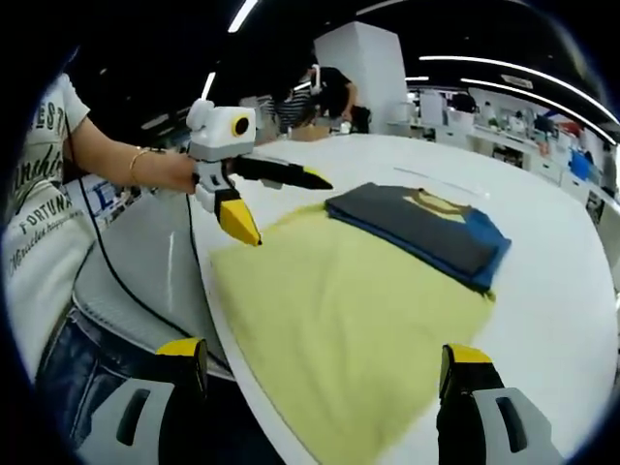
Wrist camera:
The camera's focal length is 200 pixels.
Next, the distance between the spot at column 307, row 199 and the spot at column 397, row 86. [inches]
I get 130.1in.
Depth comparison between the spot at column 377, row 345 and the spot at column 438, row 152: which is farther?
The spot at column 438, row 152, by depth.
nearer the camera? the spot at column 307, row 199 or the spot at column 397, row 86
The spot at column 307, row 199 is nearer the lens.
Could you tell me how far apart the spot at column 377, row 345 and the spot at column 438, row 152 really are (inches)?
I'd say 34.1in.
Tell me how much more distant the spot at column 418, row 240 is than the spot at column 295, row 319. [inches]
2.3in behind.
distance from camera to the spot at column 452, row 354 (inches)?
Its depth is about 3.1in.
